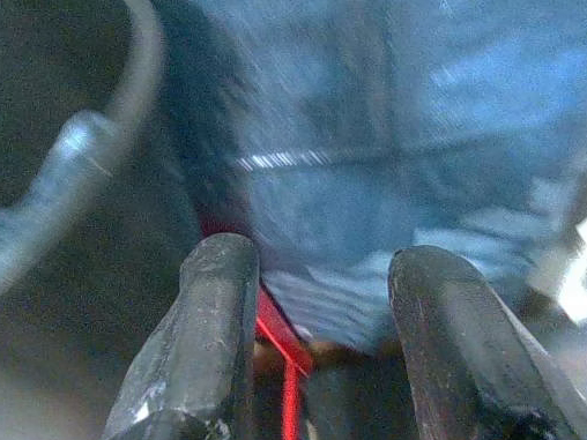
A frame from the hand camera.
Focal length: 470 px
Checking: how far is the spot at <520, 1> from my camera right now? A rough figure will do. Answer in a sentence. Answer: The spot at <520, 1> lies at roughly 0.30 m from the camera.
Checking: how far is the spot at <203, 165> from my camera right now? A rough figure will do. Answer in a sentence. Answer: The spot at <203, 165> lies at roughly 0.36 m from the camera.
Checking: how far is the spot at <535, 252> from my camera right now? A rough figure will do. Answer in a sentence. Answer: The spot at <535, 252> lies at roughly 0.51 m from the camera.
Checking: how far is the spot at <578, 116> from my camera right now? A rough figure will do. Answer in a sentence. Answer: The spot at <578, 116> lies at roughly 0.39 m from the camera.
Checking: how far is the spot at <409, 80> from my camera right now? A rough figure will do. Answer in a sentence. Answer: The spot at <409, 80> lies at roughly 0.33 m from the camera.
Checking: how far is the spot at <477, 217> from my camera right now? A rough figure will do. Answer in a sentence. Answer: The spot at <477, 217> lies at roughly 0.45 m from the camera.
